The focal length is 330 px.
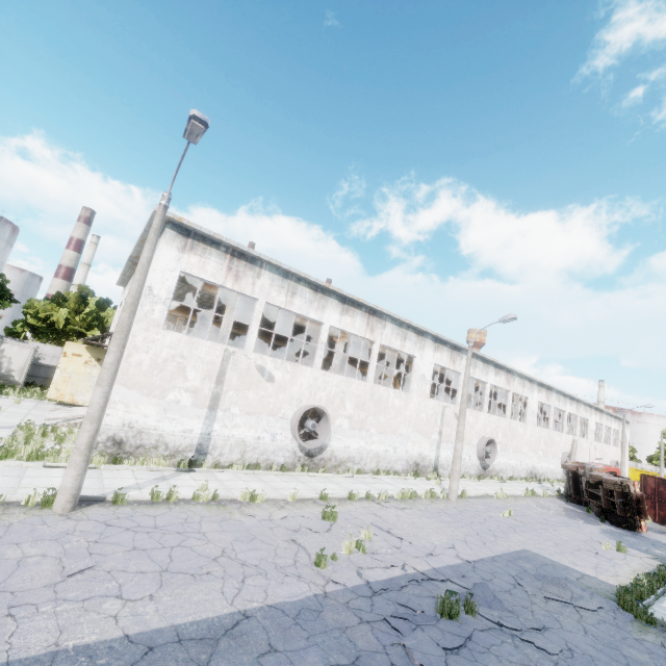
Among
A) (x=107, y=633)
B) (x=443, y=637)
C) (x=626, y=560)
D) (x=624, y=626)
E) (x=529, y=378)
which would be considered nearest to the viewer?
(x=107, y=633)

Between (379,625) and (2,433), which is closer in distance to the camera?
(379,625)

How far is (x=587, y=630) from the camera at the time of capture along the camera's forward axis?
7688 millimetres

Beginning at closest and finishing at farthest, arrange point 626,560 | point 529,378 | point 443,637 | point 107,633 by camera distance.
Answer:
1. point 107,633
2. point 443,637
3. point 626,560
4. point 529,378

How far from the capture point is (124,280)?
88.5 feet

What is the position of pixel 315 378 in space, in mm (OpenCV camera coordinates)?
(-939, 2477, 18219)

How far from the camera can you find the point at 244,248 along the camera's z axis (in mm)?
15570

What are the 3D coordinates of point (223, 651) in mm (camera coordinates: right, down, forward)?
(-1623, 4714, 4922)

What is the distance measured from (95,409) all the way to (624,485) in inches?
1058

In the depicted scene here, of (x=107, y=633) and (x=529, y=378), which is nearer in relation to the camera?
(x=107, y=633)

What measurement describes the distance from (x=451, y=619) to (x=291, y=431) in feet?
36.5

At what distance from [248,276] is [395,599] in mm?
13460

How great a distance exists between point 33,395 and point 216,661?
25434 millimetres

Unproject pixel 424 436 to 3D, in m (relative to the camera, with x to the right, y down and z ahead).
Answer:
(6.43, 7.31, 23.50)

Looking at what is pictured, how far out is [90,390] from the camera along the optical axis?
22.0 m

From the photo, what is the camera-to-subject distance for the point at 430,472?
936 inches

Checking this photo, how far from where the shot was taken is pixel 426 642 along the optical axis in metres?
6.11

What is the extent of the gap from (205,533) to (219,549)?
0.90m

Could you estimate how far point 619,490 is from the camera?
1980 cm

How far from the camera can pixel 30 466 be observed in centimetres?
1069

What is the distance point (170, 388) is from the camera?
13852 mm

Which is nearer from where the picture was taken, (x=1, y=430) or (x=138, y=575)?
(x=138, y=575)

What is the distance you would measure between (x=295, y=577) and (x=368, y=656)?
2395mm
